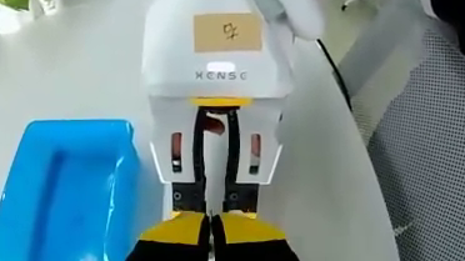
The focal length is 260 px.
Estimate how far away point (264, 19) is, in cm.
9.8
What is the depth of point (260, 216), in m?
0.213
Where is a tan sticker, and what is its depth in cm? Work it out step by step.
Pixel: (231, 31)
Edges: (194, 33), (260, 31)
Size in the image = √((260 - 194)² + (33 - 31)²) = 66 px
True size ≈ 2.4 cm
Distance = focal length × true size / size in the image = 260 × 2.4 / 66 = 9.5 cm
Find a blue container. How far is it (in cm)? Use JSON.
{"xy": [64, 230], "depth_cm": 20.0}
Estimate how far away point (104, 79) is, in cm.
34.6
